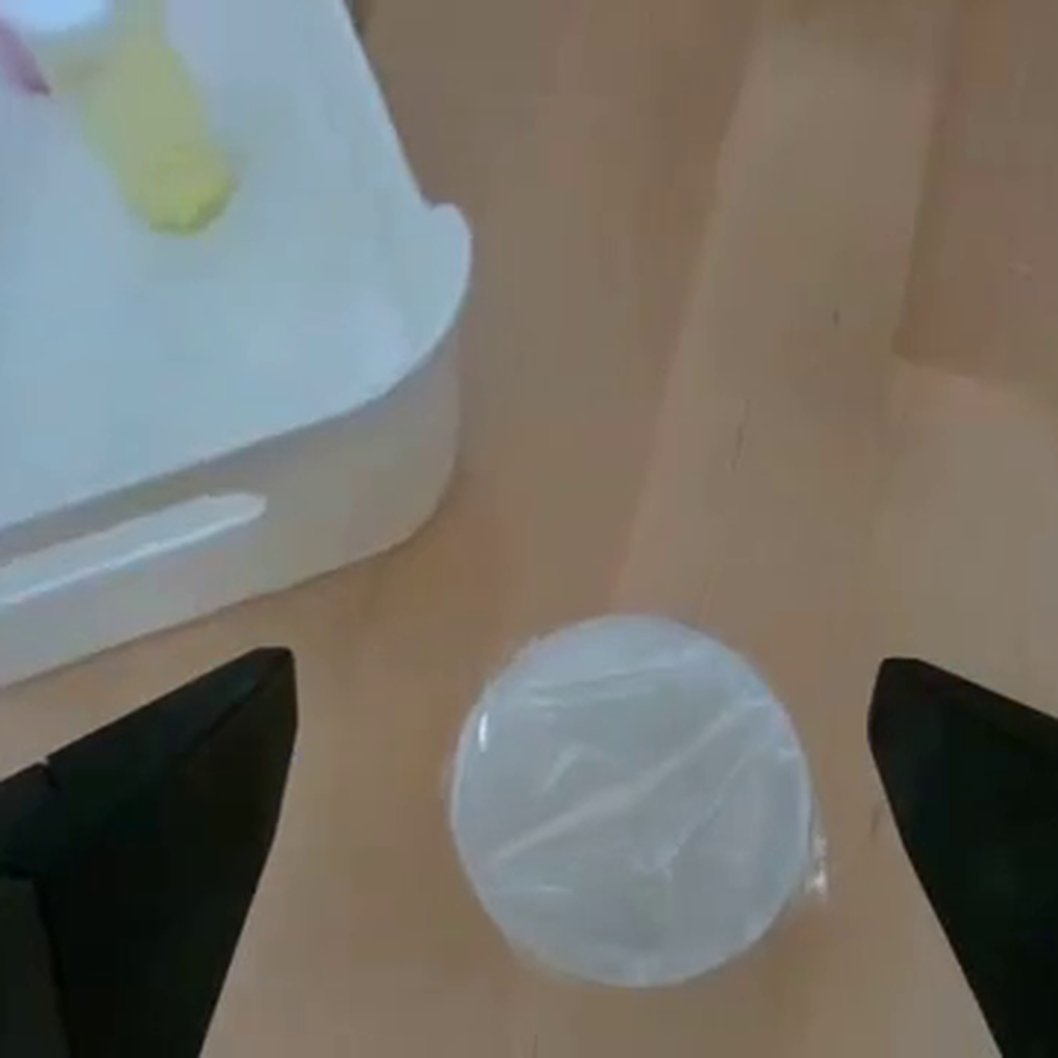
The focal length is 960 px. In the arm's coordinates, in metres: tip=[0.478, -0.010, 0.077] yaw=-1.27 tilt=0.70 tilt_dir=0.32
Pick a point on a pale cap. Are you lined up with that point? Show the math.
Pale cap: pixel (636, 794)
Going straight down, the gripper lands at: (581, 721)
Gap right in the picture ≈ 0.007 m
Gap up in the picture ≈ -0.009 m
Picture right, in the arm's axes = (cos(yaw), sin(yaw)) = (cos(-1.27), sin(-1.27)) = (0.296, -0.955)
Picture up, in the arm's axes = (-sin(yaw), cos(yaw)) = (0.955, 0.296)
Move = gap right · picture right + gap up · picture up = 0.007 · (0.296, -0.955) + (-0.009) · (0.955, 0.296) = (-0.007, -0.009) m
New position = tip + move = (0.478, -0.010) + (-0.007, -0.009) = (0.471, -0.019) m
Distance to move = √((-0.007)² + (-0.009)²) = 0.011 m
Lined up (within 0.02 m)? 0.011 < 0.02, so yes
